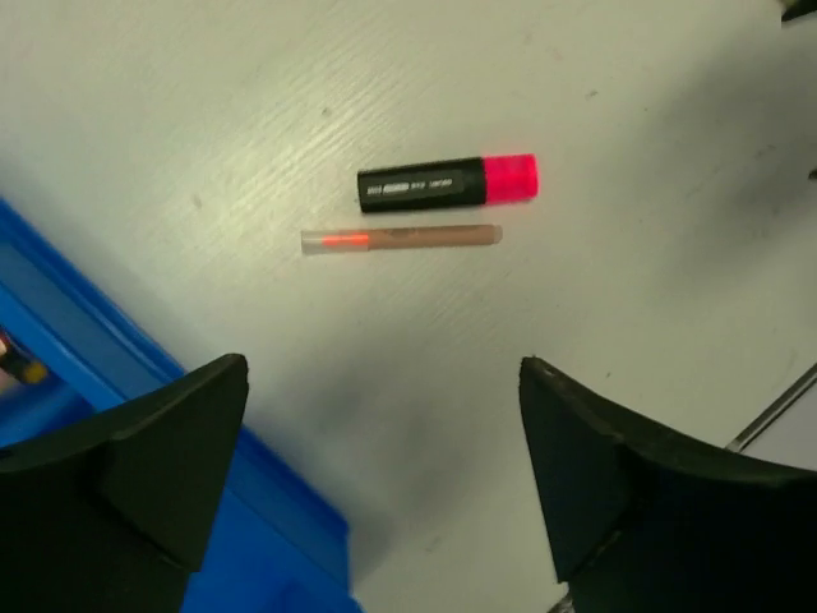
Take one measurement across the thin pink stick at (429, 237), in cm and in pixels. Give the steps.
Real span ~ 12.1 cm
Edges: (301, 243), (501, 235)
Span in the image = sqrt((501 - 301)**2 + (243 - 235)**2) = 200 px
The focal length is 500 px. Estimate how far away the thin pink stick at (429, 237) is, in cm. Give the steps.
Distance = focal length * real span / span in the image = 500 * 12.1 / 200 = 30.2 cm
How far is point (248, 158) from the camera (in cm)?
28.5
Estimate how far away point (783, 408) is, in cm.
35.0
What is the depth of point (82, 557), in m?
0.074
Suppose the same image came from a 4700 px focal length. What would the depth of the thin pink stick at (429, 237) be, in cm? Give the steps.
Distance = focal length * real span / span in the image = 4700 * 12.1 / 200 = 284.4 cm
